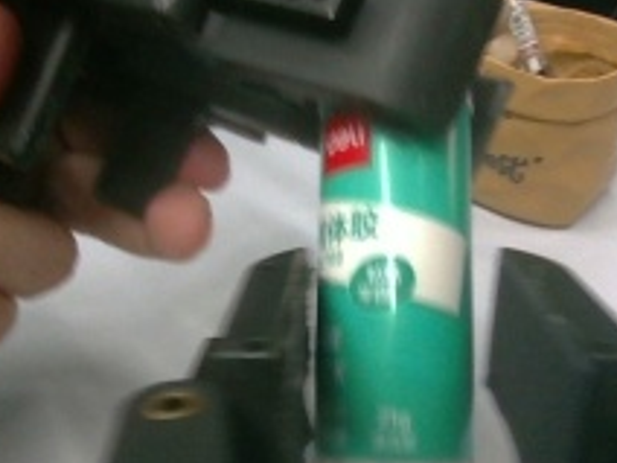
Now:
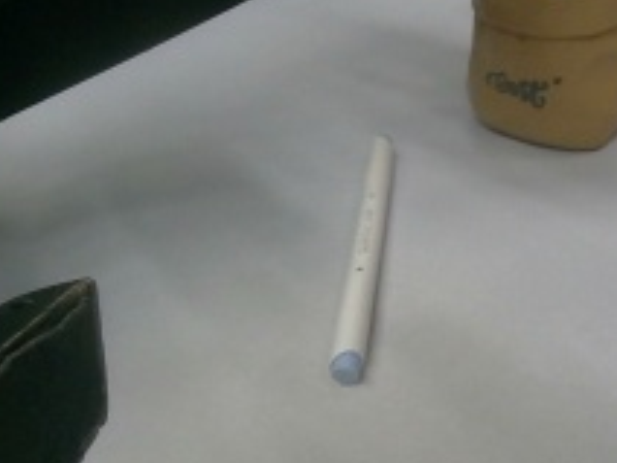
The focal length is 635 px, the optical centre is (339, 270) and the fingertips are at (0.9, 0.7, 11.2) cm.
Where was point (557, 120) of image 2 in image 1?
[532, 196]
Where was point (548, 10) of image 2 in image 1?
[537, 92]
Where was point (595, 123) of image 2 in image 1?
[566, 202]
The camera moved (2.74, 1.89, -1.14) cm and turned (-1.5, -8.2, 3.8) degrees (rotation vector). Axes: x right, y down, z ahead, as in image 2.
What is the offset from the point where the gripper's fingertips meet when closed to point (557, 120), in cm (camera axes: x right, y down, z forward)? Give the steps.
In image 1: (532, 196)
Lens distortion: small
With the camera's turn undone = (532, 196) rotated by (1.5, 8.2, -3.8) degrees = (631, 158)
Shift in x = 631 − 557 = 74 px
Pixels from centre = 631 − 339 = 292 px
Depth = (focal length × move right − pixels from centre × move ahead) / shift = (635 × 2.74 − 292 × (-1.14)) / 74 = (1739.9 − (-332.88)) / 74 = 2072.78 / 74 = 28.0 cm
Right of the camera = (x − centre x) × depth / focal length = (557 − 339) × 28.0 / 635 = 9.6 cm
Down from the camera = (y − centre y) × depth / focal length = (120 − 270) × 28.0 / 635 = -6.6 cm
Offset = (right, down, depth) − fingertips = (9.6, -6.6, 28.0) − (0.9, 0.7, 11.2) = (8.7, -7.3, 16.8) cm
Between the fingers? no
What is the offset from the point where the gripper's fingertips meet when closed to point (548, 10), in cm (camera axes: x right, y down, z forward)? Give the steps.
In image 1: (537, 92)
Lens distortion: small
With the camera's turn undone = (537, 92) rotated by (1.5, 8.2, -3.8) degrees = (630, 46)
Shift in x = 630 − 548 = 82 px
Pixels from centre = 630 − 339 = 291 px
Depth = (focal length × move right − pixels from centre × move ahead) / shift = (635 × 2.74 − 291 × (-1.14)) / 82 = (1739.9 − (-331.74)) / 82 = 2071.64 / 82 = 25.3 cm
Right of the camera = (x − centre x) × depth / focal length = (548 − 339) × 25.3 / 635 = 8.3 cm
Down from the camera = (y − centre y) × depth / focal length = (10 − 270) × 25.3 / 635 = -10.4 cm
Offset = (right, down, depth) − fingertips = (8.3, -10.4, 25.3) − (0.9, 0.7, 11.2) = (7.4, -11.1, 14.1) cm
Between the fingers? no
